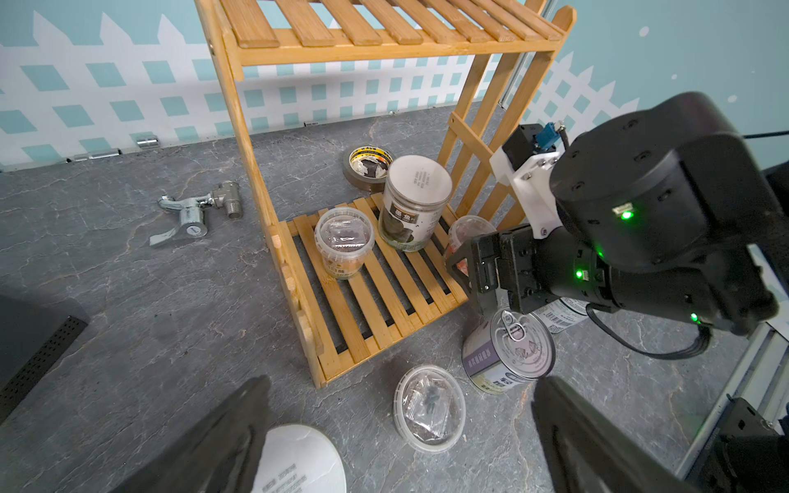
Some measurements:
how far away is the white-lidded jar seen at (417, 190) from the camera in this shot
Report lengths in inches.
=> around 13.1 in
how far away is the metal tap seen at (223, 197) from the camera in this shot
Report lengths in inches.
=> around 15.3 in
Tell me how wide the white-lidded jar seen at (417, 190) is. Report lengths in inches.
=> around 3.0 in
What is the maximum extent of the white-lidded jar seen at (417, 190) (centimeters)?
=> around 12.1 cm
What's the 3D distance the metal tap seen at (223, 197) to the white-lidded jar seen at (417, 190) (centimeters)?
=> around 27.6 cm
